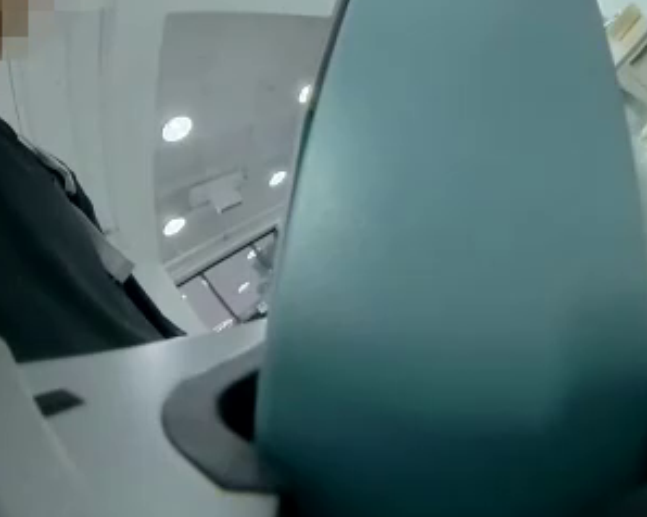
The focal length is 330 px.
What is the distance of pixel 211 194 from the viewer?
783.5cm

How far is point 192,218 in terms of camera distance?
26.067ft

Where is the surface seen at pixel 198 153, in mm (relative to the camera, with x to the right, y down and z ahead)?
(-2567, -1938, 6575)

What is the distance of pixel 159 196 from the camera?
6.80 meters

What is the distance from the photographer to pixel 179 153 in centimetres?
620.8

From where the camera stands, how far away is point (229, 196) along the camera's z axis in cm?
808.0

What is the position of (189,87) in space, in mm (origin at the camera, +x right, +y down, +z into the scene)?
(-2331, -2557, 5033)

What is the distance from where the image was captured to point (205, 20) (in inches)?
159.41

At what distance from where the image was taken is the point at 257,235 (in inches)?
357.66

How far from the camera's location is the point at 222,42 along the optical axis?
4585mm

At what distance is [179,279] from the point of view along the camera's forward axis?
8.53 meters

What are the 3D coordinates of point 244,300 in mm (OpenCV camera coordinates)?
(-2011, 1092, 9053)
